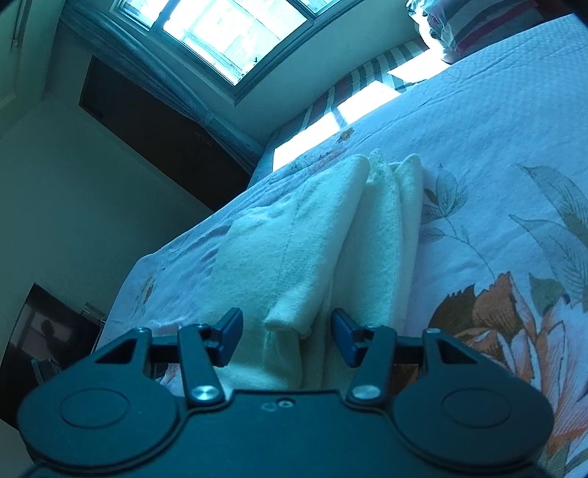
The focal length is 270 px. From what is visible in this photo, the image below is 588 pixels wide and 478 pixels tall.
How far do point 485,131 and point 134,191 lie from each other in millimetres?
2898

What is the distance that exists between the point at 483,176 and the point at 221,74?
86.33 inches

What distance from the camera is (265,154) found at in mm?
1803

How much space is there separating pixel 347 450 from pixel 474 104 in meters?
0.272

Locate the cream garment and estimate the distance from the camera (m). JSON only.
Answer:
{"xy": [331, 235], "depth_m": 0.185}

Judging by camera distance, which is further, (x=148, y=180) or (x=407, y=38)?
(x=148, y=180)

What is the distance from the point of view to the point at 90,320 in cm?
173.4

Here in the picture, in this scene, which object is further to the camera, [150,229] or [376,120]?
[150,229]

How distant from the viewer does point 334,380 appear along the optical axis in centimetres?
15.1

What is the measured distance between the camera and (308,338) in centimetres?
16.5

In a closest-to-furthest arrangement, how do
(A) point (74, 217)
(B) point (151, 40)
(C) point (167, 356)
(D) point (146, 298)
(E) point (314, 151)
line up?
1. (C) point (167, 356)
2. (E) point (314, 151)
3. (D) point (146, 298)
4. (B) point (151, 40)
5. (A) point (74, 217)

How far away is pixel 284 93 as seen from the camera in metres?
1.747

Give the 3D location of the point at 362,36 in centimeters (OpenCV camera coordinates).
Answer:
(46.8, -133.9, 127.4)

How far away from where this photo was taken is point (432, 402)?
0.165ft

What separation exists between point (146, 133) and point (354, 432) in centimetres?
285.5

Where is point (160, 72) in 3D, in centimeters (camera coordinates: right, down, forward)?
(-95.1, -134.5, 157.5)

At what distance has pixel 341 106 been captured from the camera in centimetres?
129.2

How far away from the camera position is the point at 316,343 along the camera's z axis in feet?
0.533
